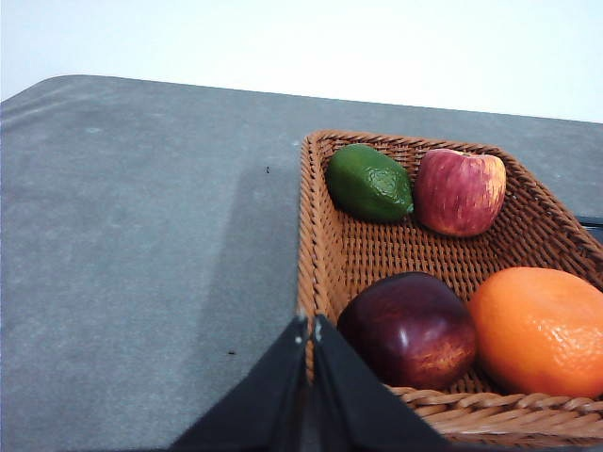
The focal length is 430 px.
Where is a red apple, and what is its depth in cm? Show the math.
Position in the image: (459, 185)
Endpoints: (415, 187), (503, 199)
Size in pixels = √((503 - 415)² + (199 - 187)²) = 89 px
True size ≈ 6.8 cm
Depth = focal length × true size / size in pixels = 430 × 6.8 / 89 = 32.9 cm
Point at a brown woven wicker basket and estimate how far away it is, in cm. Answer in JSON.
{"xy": [346, 253], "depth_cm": 33.3}
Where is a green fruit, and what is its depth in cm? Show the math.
Position in the image: (367, 183)
Endpoints: (329, 163), (412, 210)
Size in pixels = √((412 - 329)² + (210 - 163)²) = 95 px
True size ≈ 8.1 cm
Depth = focal length × true size / size in pixels = 430 × 8.1 / 95 = 36.7 cm
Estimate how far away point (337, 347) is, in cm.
10.4
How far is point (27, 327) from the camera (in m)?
0.258
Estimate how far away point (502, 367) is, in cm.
21.6
